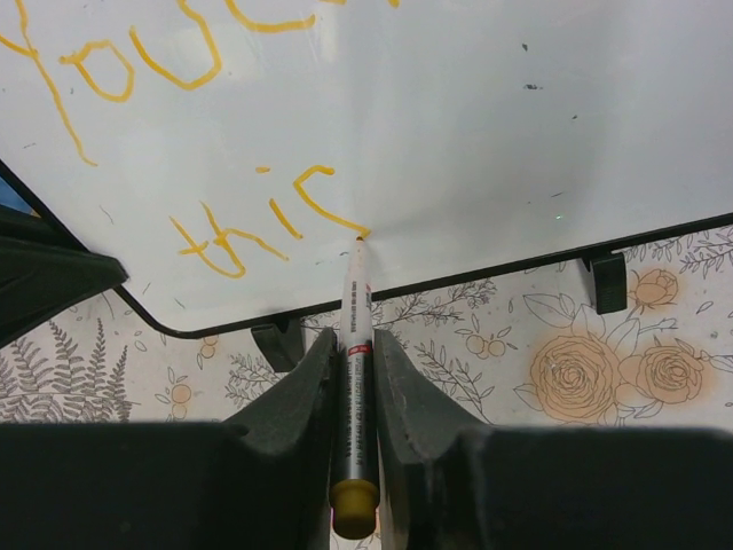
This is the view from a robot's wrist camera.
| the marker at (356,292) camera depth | 169 mm |
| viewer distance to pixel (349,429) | 107 mm |
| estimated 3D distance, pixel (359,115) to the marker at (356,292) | 63 mm |
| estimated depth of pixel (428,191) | 196 mm |
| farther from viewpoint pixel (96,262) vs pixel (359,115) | Pixel (96,262) |
